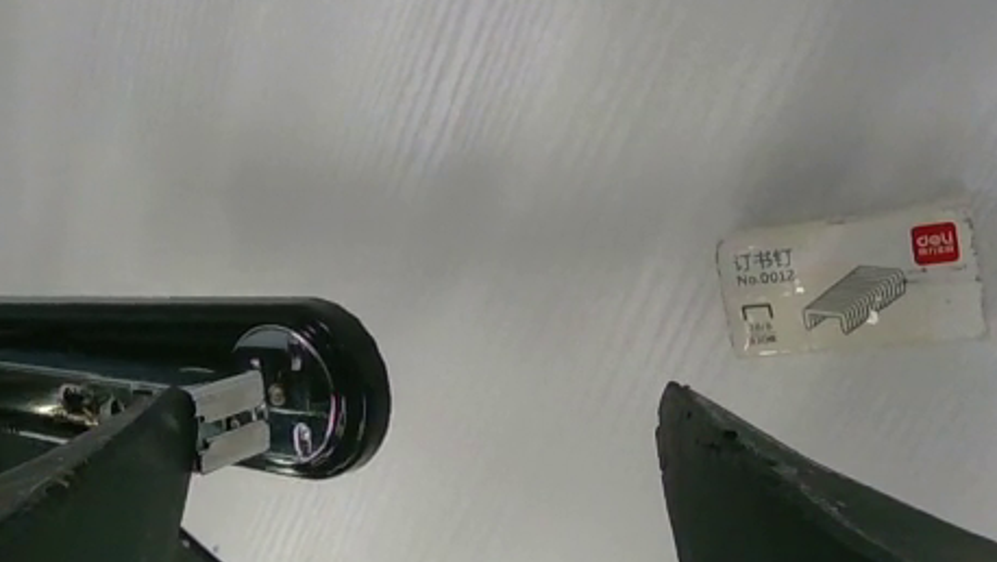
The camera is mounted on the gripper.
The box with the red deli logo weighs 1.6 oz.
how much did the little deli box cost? I can't tell the price from the photo.
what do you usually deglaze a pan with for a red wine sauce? Red wine
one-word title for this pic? Stationery
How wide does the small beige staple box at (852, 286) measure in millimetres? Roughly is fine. ~29 mm.
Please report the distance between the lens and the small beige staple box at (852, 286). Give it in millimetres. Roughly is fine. ~190 mm.
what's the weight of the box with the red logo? 1.6 oz
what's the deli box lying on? It's lying on a pale grey surface.
